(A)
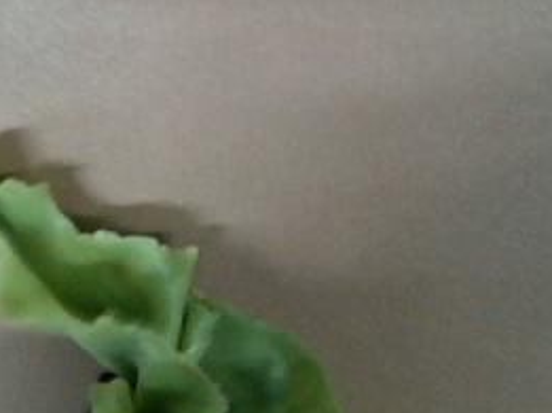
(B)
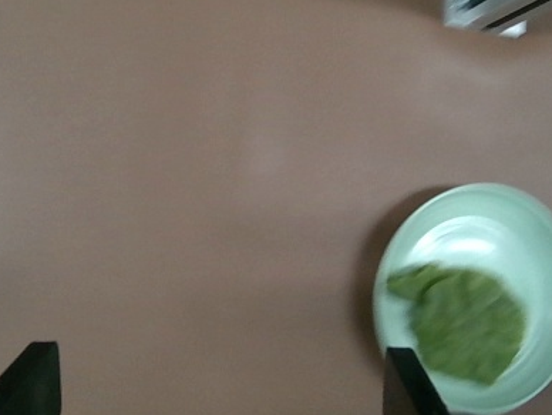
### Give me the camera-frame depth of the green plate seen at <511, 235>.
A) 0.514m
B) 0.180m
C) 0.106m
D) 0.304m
A

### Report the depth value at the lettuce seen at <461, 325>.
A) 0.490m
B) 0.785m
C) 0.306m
A

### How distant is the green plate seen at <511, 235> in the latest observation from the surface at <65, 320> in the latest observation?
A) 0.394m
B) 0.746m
A

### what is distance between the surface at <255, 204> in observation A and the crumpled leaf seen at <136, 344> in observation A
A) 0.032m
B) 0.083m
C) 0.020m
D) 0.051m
A

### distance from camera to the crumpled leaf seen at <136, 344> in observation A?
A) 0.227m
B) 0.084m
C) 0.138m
C

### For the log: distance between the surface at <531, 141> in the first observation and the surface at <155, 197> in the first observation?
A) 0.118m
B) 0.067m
B

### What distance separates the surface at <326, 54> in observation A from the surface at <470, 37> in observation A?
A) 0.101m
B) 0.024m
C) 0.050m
B

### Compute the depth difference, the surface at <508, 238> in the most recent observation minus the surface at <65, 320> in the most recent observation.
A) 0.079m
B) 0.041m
A

